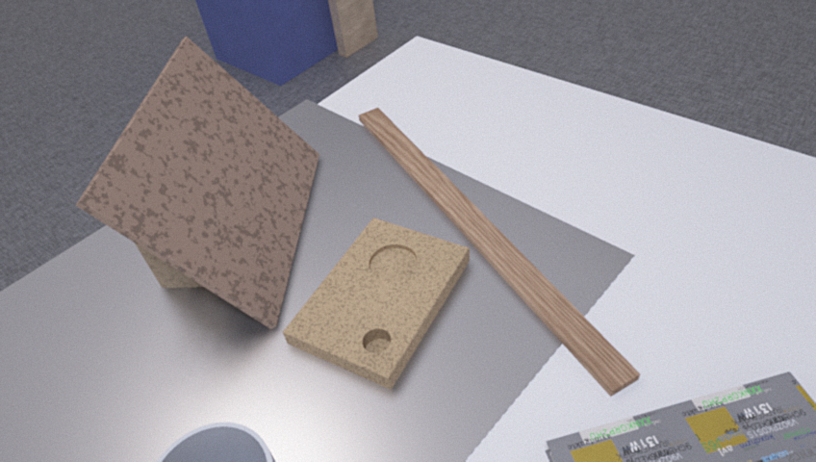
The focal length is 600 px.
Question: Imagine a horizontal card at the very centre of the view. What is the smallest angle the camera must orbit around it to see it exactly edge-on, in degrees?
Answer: 45

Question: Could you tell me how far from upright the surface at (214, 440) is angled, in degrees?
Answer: 0

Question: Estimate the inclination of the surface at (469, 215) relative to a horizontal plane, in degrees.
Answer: 0

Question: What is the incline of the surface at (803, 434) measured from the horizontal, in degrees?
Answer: 0

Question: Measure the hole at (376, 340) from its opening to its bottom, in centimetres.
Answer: 0.9

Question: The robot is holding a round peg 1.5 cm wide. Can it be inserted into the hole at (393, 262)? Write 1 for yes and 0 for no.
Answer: 1

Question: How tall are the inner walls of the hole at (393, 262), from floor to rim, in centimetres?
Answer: 0.3

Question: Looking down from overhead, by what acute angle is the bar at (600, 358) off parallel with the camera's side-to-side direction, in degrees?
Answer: 61

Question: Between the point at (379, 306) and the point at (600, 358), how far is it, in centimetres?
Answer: 11.6

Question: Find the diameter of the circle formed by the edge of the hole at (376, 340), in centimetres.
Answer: 1.5

